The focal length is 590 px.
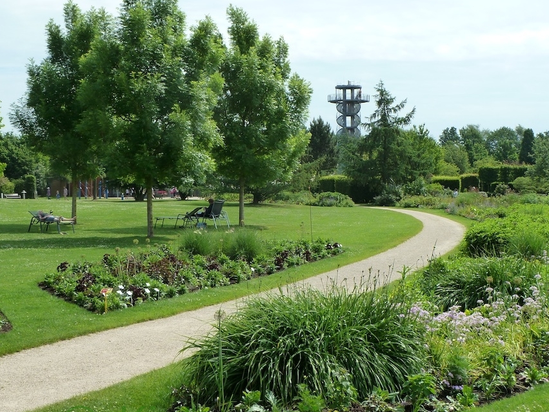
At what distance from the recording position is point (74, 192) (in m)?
24.9

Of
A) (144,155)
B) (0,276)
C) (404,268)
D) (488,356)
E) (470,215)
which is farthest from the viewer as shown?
(470,215)

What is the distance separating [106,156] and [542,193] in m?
31.8

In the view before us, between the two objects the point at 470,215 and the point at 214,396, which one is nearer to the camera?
the point at 214,396

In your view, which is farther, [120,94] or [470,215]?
[470,215]

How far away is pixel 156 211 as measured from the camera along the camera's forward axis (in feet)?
106

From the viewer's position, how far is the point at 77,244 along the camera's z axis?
16912mm

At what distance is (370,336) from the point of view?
17.7 ft

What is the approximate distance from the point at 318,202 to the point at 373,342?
3750 centimetres

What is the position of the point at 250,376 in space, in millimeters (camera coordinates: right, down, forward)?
(-200, 1418, 4887)

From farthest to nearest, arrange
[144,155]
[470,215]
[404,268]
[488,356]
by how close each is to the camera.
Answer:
[470,215] > [144,155] > [404,268] > [488,356]

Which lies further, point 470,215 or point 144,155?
point 470,215

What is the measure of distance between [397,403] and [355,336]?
2.25 ft

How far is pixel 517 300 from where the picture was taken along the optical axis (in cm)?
742

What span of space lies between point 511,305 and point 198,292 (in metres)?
5.03

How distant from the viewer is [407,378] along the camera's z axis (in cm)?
506

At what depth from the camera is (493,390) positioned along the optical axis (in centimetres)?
509

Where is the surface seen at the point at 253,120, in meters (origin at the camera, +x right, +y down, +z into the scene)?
(-0.81, -3.36, 22.89)

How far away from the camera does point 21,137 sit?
83.6 ft

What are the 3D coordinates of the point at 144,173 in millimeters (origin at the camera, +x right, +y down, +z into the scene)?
(-3863, -976, 17247)

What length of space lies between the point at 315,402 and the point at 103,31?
16.8m

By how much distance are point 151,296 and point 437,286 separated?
173 inches

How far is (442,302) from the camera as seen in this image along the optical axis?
25.4ft
